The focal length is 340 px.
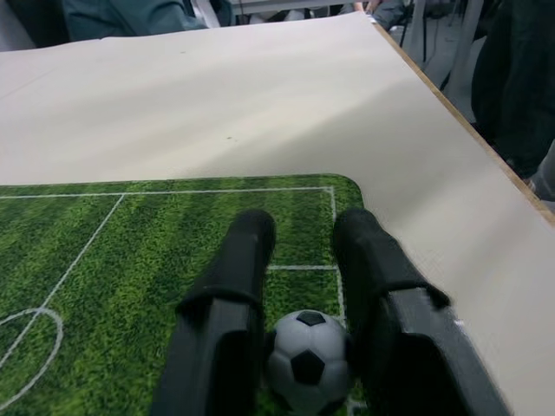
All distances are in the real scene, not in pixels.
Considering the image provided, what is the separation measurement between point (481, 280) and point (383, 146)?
9.9 cm

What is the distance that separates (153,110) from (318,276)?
235 millimetres

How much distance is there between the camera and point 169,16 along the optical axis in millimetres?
712

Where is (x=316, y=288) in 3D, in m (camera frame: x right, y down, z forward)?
(0.013, 0.027, 0.117)

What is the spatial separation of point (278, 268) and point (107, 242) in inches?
3.15

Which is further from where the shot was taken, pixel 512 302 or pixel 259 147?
pixel 259 147

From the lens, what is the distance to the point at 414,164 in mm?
173

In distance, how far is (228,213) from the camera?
157 mm

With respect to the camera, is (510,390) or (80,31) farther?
(80,31)

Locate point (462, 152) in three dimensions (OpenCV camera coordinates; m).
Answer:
(0.096, -0.029, 0.177)

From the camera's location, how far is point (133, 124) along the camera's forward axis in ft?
0.89

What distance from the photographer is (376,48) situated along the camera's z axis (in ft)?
1.20

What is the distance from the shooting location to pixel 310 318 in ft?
0.26

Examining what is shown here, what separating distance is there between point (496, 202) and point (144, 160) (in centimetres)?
19.2

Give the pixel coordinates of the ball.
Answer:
(305,361)

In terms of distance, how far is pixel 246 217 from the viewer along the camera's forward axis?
0.308ft

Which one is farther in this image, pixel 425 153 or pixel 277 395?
pixel 425 153

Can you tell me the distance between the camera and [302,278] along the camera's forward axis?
0.397 feet
